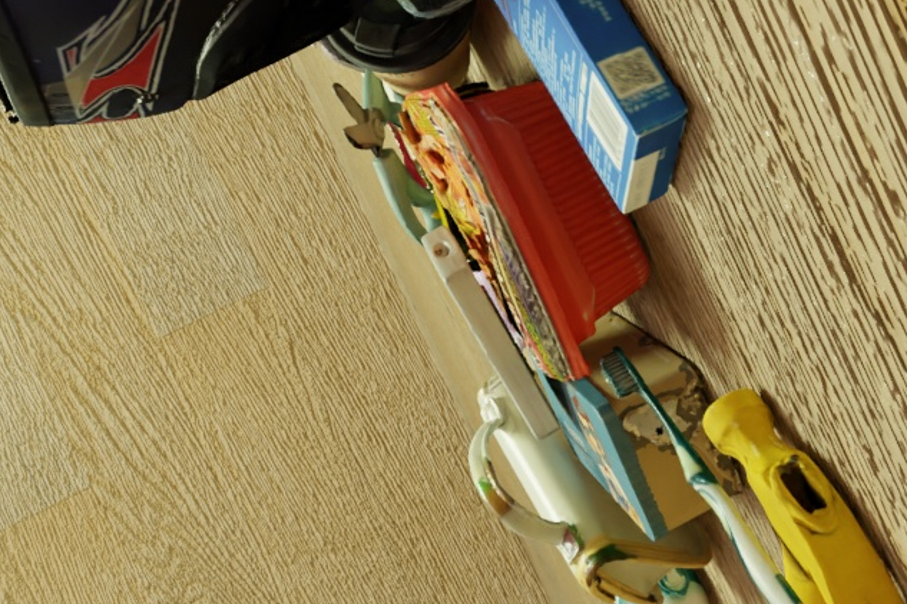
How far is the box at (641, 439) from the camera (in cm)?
77.1
